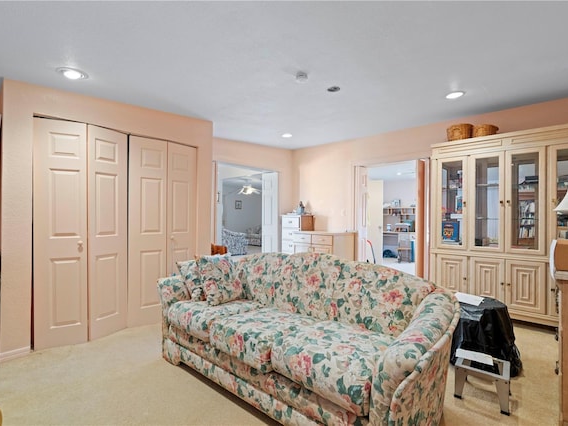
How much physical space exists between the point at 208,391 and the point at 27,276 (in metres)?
1.92

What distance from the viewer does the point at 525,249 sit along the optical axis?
3.37m

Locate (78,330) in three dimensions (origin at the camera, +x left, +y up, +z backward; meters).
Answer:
(1.91, -1.10, -3.19)

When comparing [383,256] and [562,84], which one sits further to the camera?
[383,256]

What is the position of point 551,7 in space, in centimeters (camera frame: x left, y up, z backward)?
(-148, 114, -183)

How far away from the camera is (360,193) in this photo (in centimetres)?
521

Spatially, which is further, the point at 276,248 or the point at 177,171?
the point at 276,248

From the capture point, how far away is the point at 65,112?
3122 millimetres

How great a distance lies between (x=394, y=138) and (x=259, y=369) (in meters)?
3.75

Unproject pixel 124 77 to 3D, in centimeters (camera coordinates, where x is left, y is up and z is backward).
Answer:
(132, 112, -283)

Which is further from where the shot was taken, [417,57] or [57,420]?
[417,57]

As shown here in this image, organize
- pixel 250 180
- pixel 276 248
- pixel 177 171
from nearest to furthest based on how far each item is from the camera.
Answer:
pixel 177 171 < pixel 276 248 < pixel 250 180

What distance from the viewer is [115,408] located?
2.11 meters

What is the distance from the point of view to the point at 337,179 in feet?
17.7

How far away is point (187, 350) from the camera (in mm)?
2575

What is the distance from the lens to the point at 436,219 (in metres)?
3.96

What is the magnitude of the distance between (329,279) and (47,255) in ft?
8.21

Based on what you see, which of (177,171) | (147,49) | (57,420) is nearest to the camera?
(57,420)

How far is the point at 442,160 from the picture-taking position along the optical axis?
3.90 metres

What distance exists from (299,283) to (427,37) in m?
1.91

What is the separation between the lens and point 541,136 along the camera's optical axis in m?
3.24

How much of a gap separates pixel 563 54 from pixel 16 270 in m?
4.59

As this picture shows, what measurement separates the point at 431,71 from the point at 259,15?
4.96ft
